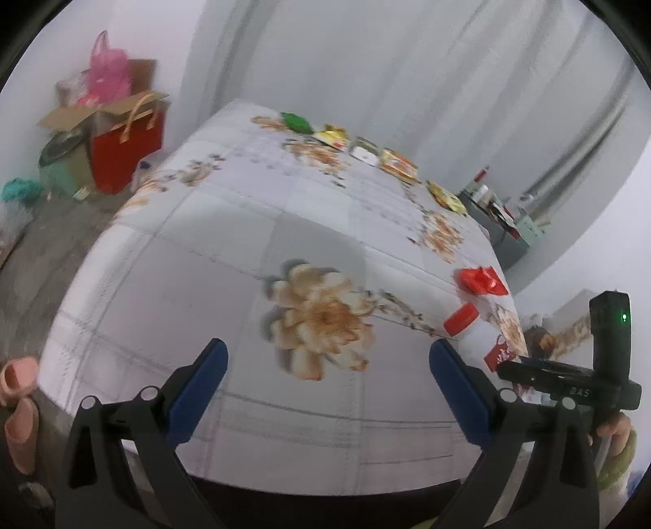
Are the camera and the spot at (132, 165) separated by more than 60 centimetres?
Yes
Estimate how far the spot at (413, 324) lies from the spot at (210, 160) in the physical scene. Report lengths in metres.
0.312
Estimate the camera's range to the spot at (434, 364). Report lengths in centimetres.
10.1
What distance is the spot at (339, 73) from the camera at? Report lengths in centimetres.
77.7
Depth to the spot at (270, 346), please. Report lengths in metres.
0.172
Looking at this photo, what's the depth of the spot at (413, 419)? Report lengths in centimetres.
17.8
